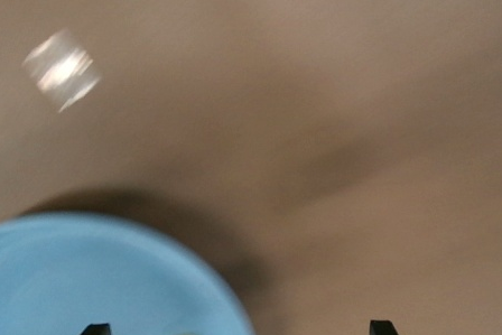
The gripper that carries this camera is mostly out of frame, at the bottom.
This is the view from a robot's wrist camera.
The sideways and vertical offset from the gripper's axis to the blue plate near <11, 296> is 6 inches left and 1 inch down.
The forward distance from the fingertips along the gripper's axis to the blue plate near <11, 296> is 3 inches.
